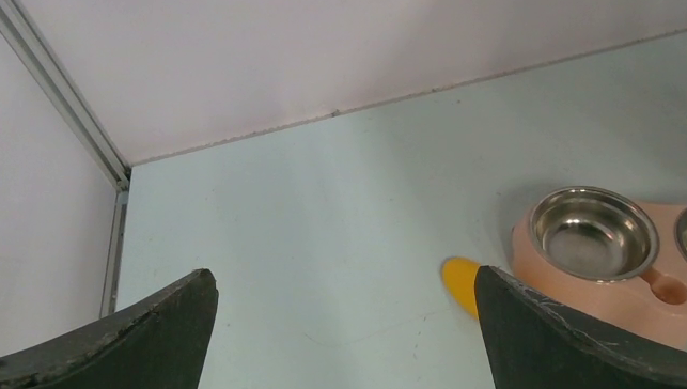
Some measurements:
which nearer the surface at (6, 213) vs the surface at (175, 240) - The surface at (6, 213).
the surface at (330, 148) depth estimate - 73 centimetres.
far object the surface at (417, 323) vs the surface at (159, 296) - The surface at (417, 323).
the surface at (341, 255) observed depth - 59 centimetres.
the surface at (239, 160) depth (from camera) - 74 centimetres.
real distance the surface at (239, 160) to the surface at (175, 240) - 17 centimetres.
d(the surface at (159, 296), the surface at (6, 213)) - 50 centimetres.
